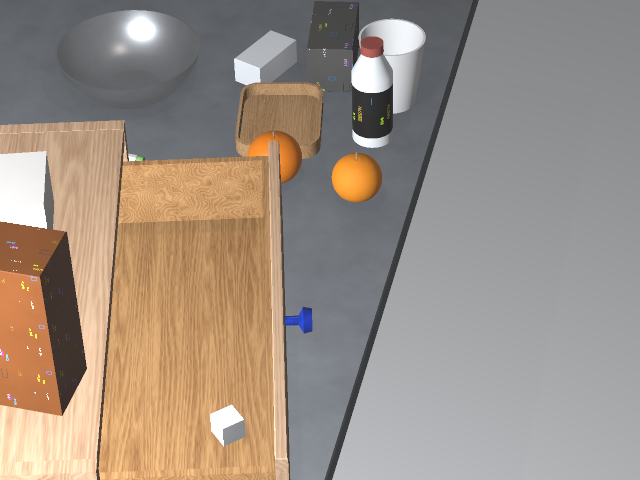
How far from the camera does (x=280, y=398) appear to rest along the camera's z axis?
1.726 metres

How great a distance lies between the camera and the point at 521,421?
9.638 ft

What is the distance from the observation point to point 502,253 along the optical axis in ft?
10.682

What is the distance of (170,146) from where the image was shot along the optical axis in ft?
7.990

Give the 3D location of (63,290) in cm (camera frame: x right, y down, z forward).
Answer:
(-22.9, 4.5, 164.1)

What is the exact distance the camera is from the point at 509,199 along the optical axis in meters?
3.372

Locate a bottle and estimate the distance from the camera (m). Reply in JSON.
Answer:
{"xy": [372, 95], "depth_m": 2.368}

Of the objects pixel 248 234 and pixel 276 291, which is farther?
pixel 248 234

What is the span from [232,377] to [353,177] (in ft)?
1.562

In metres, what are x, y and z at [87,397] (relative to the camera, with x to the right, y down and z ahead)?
(-0.216, 0.146, 1.708)

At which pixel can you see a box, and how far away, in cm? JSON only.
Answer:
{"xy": [265, 59], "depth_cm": 251.9}

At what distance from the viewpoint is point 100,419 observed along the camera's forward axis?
169.1 cm

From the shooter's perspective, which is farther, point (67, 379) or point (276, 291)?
point (276, 291)

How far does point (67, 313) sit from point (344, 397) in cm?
49.3

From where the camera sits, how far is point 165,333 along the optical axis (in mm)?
1948

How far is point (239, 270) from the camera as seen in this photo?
2.023 metres

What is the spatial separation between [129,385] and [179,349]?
71 millimetres

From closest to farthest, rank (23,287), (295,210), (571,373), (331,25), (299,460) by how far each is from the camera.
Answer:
(23,287) → (299,460) → (295,210) → (331,25) → (571,373)

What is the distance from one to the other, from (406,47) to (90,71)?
44.1cm
